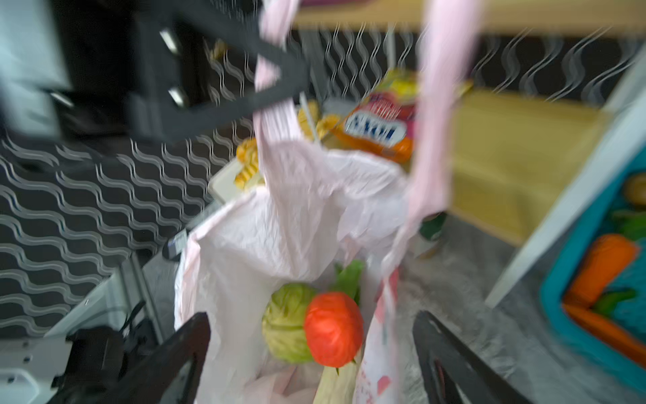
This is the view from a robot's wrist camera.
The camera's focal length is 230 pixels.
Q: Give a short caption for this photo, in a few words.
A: Robot gripper over a bag of vegetables
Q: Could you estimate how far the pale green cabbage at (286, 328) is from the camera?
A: About 28.0cm.
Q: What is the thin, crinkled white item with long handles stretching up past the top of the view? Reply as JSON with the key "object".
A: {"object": "plastic bag"}
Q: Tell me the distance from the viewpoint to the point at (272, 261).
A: About 23.2cm.
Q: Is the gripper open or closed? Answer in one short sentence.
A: The gripper is open, with its two dark fingers spread apart.
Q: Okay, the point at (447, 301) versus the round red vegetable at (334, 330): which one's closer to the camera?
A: The round red vegetable at (334, 330).
